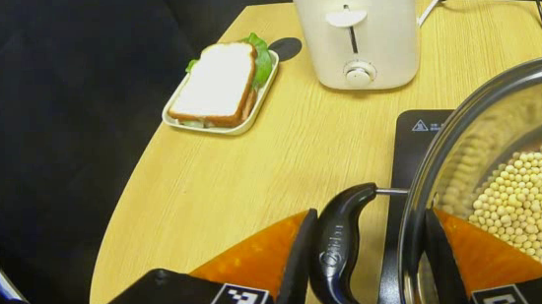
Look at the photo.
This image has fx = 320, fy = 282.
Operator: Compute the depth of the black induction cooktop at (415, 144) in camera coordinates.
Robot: 22.8 centimeters.
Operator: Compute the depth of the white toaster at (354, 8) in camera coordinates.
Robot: 23.4 centimeters.
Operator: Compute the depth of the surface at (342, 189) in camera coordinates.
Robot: 27.6 centimeters.
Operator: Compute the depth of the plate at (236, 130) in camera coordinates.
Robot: 33.7 centimeters.
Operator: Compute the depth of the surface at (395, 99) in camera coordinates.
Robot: 31.4 centimeters.
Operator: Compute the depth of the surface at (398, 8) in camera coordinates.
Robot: 22.8 centimeters.
